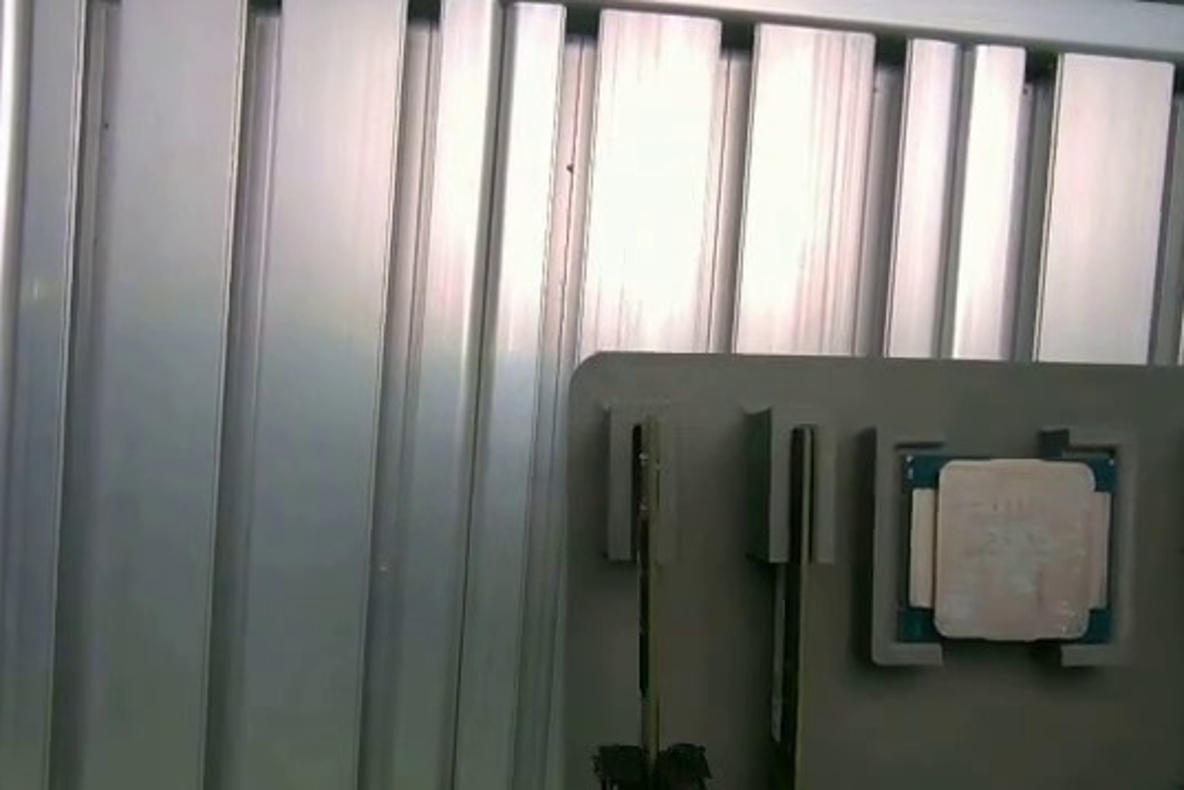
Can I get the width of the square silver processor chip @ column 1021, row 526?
approx. 4.3 cm

